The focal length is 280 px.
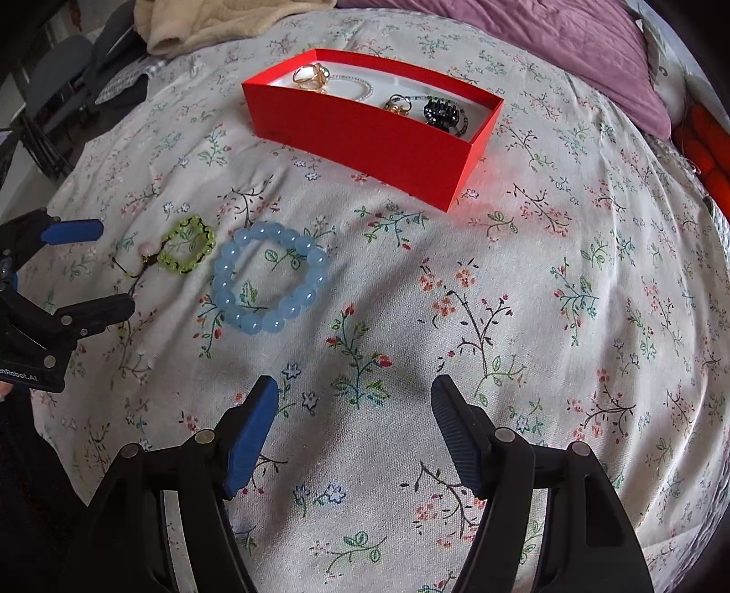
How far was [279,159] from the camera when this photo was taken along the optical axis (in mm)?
186

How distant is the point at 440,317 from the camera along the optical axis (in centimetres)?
13.9

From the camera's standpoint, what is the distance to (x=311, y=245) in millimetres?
161

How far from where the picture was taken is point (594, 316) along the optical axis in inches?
5.39

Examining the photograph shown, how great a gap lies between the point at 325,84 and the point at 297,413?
0.241m

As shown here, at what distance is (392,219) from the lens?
0.538ft

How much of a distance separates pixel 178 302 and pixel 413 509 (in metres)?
0.172

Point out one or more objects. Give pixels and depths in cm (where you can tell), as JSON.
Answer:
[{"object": "red cardboard box", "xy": [365, 136], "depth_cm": 15.2}, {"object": "blue glass-bead bracelet", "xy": [228, 264]}, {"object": "green beaded cord bracelet", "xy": [186, 247]}, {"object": "floral-print bedsheet", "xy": [547, 319], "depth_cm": 13.8}]

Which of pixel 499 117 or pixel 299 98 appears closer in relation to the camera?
pixel 299 98

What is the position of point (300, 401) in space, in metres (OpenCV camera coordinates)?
(-0.027, 0.045, 0.130)

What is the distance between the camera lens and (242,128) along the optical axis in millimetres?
205

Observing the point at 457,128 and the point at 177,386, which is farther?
the point at 457,128

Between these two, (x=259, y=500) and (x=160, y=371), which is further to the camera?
(x=160, y=371)

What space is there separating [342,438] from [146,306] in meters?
0.149

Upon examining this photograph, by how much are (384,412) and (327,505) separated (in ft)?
0.170

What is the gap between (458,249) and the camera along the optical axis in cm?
15.2

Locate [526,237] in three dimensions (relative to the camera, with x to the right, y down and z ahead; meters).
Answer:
(0.109, -0.046, 0.154)

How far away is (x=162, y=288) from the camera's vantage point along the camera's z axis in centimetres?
15.2
